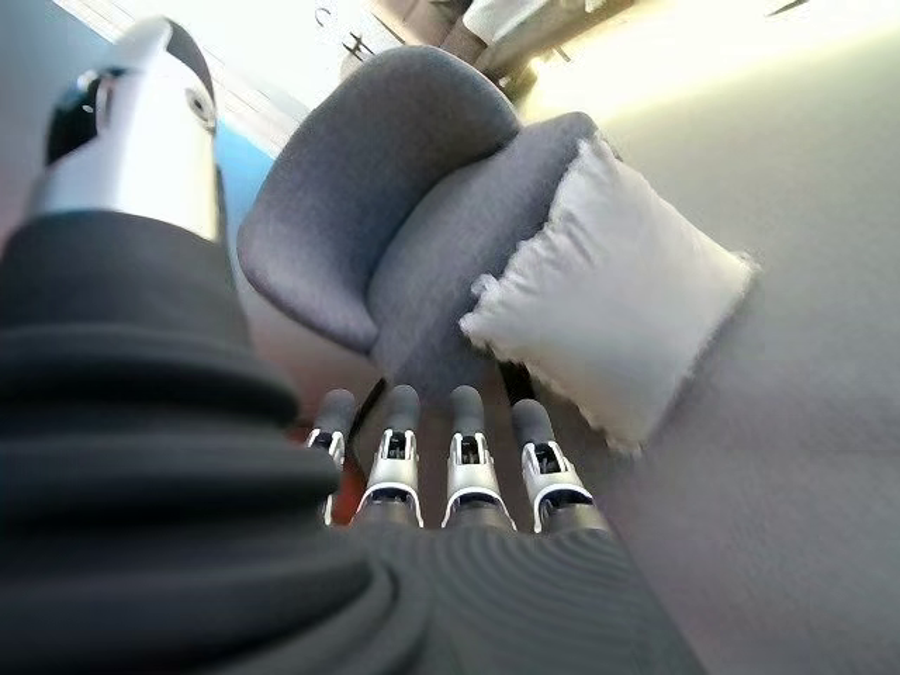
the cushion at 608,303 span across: 31.5 cm
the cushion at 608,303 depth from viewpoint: 67.4 cm
